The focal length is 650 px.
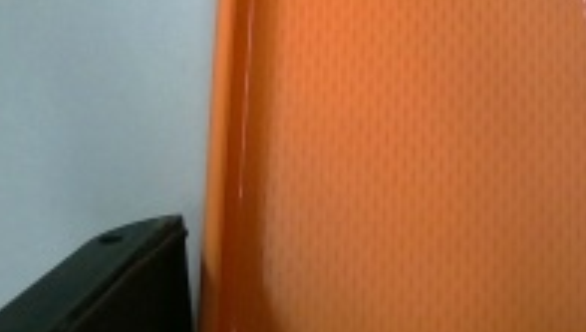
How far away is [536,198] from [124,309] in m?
0.06

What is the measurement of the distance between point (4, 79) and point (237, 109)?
0.05m

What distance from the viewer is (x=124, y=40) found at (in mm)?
127

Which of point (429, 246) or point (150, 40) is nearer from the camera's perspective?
point (429, 246)

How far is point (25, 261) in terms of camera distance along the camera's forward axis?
123mm

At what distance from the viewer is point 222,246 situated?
0.314 feet

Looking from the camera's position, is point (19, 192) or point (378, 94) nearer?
point (378, 94)

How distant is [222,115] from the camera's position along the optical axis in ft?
0.33

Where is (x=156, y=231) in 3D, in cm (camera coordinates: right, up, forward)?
(-1.7, -0.9, 8.8)

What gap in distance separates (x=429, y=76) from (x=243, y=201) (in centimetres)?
3.3

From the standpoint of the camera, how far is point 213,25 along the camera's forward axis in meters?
0.12

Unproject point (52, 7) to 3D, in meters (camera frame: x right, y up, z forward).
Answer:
(-0.043, 0.029, 0.131)

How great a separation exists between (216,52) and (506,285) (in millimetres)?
63

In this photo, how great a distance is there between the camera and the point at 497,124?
9.3cm

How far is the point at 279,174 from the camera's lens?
0.319 ft

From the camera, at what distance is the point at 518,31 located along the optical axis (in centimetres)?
10.7

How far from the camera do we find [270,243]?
0.315 ft

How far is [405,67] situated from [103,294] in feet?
0.18

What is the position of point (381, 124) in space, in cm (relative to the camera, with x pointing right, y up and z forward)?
(1.3, 0.6, 9.6)

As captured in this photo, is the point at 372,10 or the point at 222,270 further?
the point at 372,10

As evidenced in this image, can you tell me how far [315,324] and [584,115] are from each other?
0.179 ft
